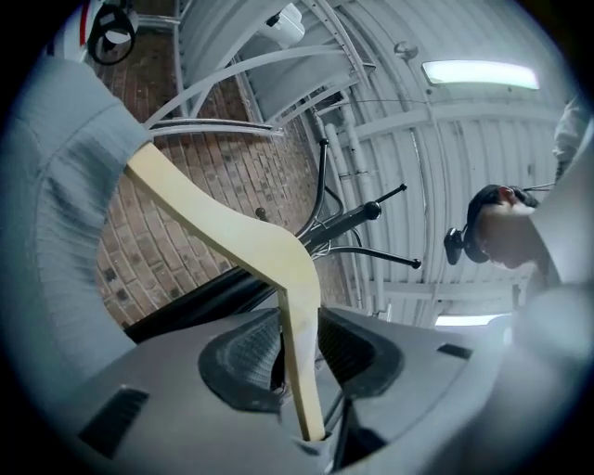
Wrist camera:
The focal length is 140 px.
(1) Distance between the spot at pixel (408, 211) and the spot at pixel (413, 168) please
Measure in cm. Round it. Digits only.
Solution: 46
(2) Distance between the spot at pixel (360, 122) and the spot at pixel (410, 319) please
Measure in cm. Round it. Digits only.
Solution: 295
(3) Distance between the spot at pixel (410, 150) and the spot at pixel (419, 160) please
Measure in cm. Round it. Digits only.
Solution: 13
(4) Looking at this photo, is the spot at pixel (410, 319) or the spot at pixel (413, 168) farther from where the picture was taken?
Solution: spot at pixel (410, 319)
